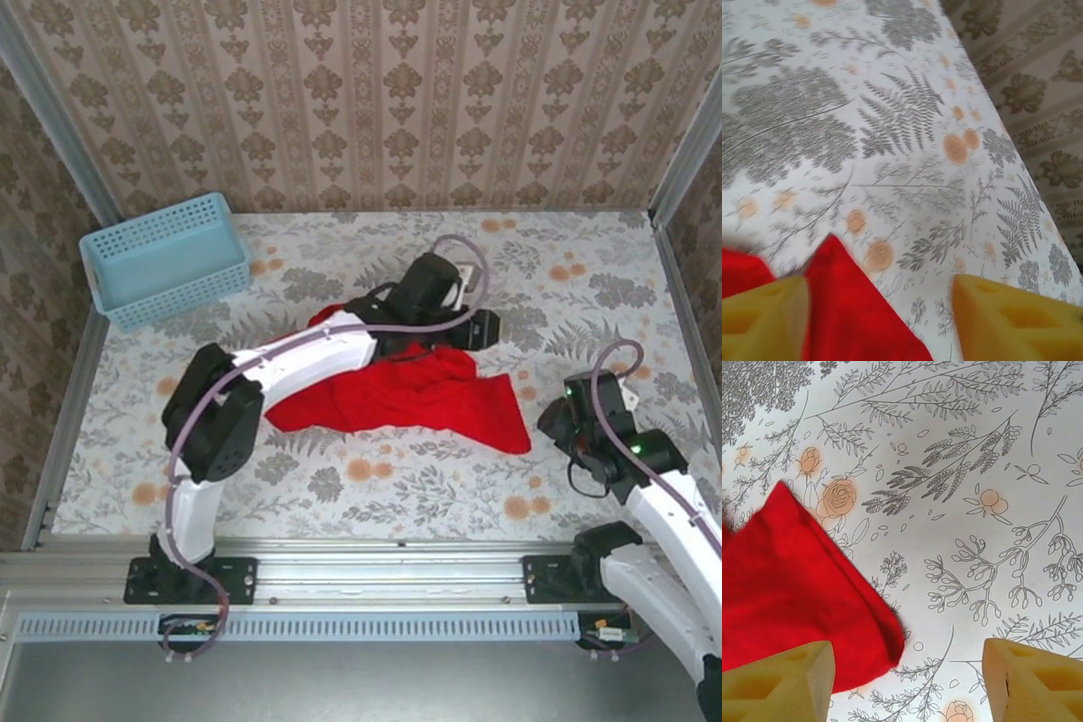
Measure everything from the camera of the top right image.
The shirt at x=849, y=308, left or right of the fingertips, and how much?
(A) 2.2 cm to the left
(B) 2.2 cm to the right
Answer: (A)
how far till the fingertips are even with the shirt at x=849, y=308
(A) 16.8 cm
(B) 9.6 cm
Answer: (B)
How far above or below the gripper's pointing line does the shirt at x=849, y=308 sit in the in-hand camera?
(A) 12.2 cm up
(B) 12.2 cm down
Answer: (B)
